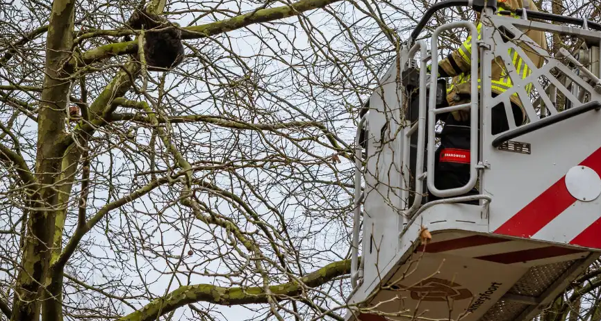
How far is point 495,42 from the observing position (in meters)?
11.4

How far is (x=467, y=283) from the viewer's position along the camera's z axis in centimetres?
1230

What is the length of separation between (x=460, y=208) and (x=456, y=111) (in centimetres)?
113

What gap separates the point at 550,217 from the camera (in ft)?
35.6

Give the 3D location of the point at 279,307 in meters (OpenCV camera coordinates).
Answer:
(-0.11, 0.80, 10.50)

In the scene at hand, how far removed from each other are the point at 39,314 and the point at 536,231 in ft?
21.8

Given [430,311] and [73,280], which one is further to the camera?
[73,280]

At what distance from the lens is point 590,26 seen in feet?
40.6

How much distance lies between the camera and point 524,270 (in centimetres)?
1199

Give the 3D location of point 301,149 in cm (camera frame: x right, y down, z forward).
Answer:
(0, -8, 1285)

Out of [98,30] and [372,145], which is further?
[98,30]

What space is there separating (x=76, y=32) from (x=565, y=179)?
277 inches

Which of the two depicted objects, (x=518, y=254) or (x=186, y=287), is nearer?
(x=518, y=254)

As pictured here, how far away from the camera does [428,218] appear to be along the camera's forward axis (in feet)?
35.1

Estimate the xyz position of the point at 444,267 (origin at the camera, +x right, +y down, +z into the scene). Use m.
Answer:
(0.87, 0.65, 11.77)

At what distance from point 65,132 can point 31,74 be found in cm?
187

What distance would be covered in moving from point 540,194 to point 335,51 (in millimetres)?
5682

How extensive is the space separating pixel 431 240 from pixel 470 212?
0.97 ft

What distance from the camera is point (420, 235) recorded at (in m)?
10.6

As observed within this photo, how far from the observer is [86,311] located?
16.9 m

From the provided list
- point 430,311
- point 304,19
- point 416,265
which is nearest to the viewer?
point 416,265

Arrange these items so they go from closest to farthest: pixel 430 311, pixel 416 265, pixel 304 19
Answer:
pixel 416 265 → pixel 430 311 → pixel 304 19

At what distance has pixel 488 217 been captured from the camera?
10692 mm
